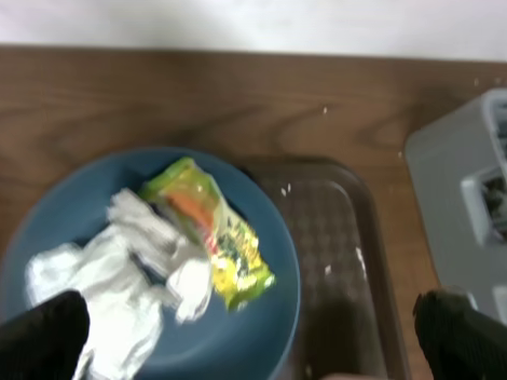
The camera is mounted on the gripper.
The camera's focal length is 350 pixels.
Distance and direction, both horizontal and vertical, from the gripper's aim to the dark blue plate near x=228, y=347? Tell me briefly.
You'd go 17 millimetres left and 159 millimetres down.
What lateral offset separates the small yellow printed wrapper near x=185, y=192 from the gripper's fingertips? Tell me briefly.
50 millimetres left or so.
what's the forward distance to the small yellow printed wrapper from the fingertips along the tool axis
Tell me briefly.
About 172 millimetres along the axis.
